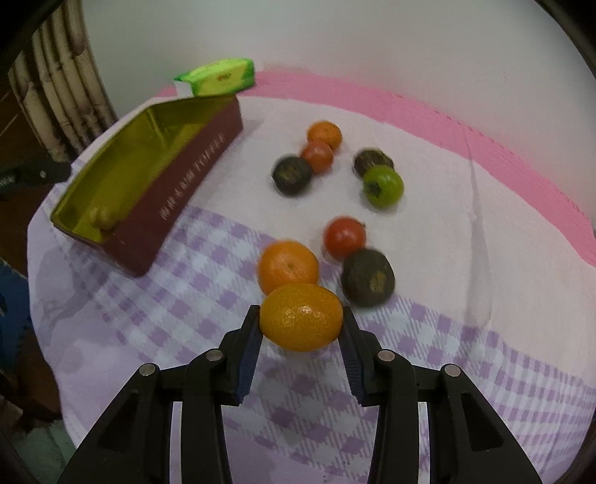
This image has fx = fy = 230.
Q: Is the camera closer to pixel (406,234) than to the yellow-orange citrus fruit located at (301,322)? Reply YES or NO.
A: NO
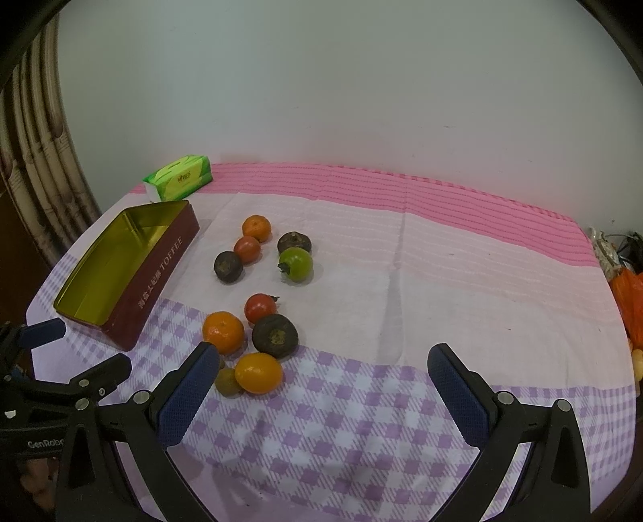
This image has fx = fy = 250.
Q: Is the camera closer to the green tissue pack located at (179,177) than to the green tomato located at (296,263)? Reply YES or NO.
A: NO
